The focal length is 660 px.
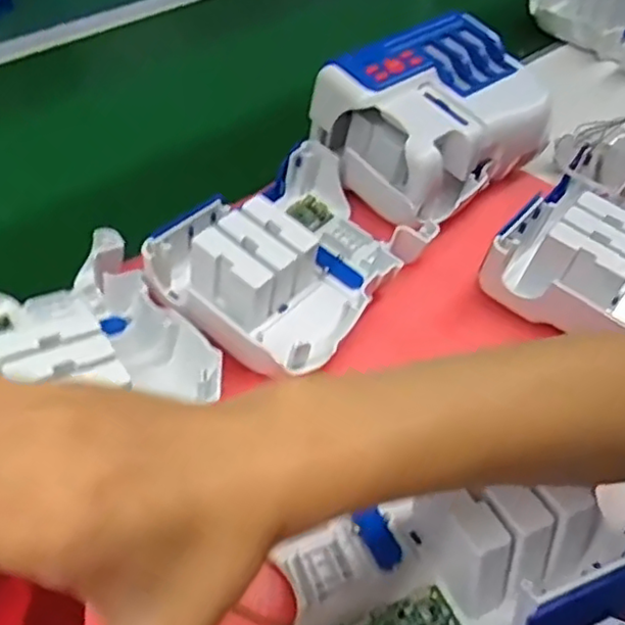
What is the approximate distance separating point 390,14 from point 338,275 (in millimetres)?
703

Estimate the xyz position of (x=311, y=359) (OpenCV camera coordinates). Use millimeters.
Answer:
(0, 32, 439)

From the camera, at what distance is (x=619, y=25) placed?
2.572 feet

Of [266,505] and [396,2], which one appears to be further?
[396,2]

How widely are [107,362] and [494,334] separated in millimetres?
266

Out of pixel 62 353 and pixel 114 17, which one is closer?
pixel 62 353

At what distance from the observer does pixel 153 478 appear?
0.537ft

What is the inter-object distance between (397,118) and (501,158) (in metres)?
0.104

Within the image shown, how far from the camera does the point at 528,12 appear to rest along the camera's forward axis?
0.839 metres

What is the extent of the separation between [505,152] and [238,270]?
263 millimetres

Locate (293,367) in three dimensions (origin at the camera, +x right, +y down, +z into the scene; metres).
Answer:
(-0.012, 0.036, 0.429)

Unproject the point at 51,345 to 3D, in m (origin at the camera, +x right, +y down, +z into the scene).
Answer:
(-0.151, 0.019, 0.381)

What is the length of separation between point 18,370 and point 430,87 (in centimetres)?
38.0

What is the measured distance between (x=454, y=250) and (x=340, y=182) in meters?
0.113

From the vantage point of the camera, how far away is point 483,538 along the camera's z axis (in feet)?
0.983

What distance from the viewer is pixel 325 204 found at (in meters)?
0.553

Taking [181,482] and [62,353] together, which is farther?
[62,353]

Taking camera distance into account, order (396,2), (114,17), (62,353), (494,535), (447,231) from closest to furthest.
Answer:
(494,535), (62,353), (447,231), (114,17), (396,2)

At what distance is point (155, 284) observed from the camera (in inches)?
17.83

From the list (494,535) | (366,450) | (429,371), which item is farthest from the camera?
(494,535)

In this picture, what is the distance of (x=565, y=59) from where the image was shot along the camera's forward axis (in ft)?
2.602

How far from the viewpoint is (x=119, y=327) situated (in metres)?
0.466

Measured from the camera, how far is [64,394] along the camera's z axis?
17.2 centimetres
